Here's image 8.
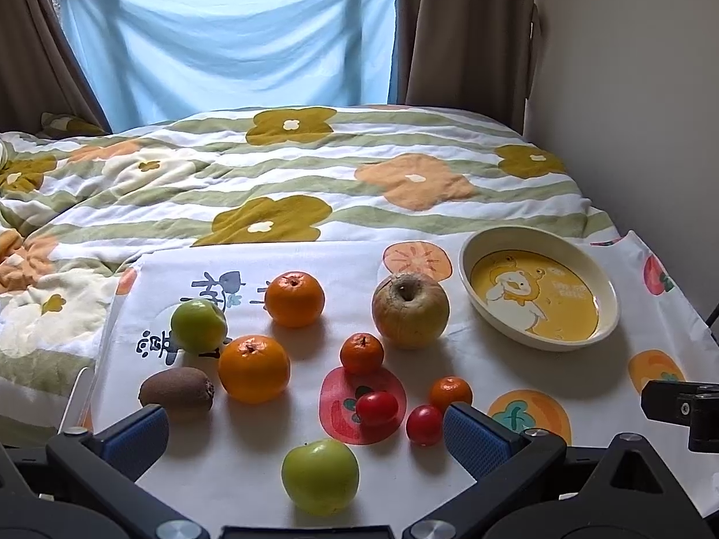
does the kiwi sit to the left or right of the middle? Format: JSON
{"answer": "left"}

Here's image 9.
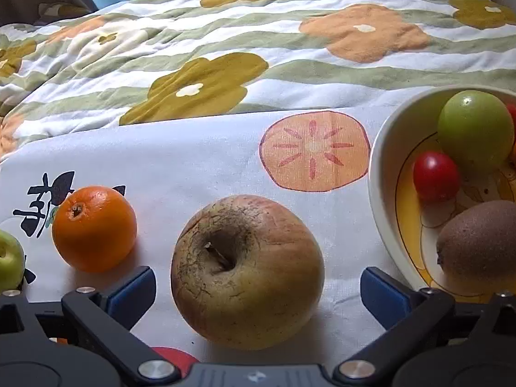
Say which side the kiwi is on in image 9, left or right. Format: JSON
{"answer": "right"}

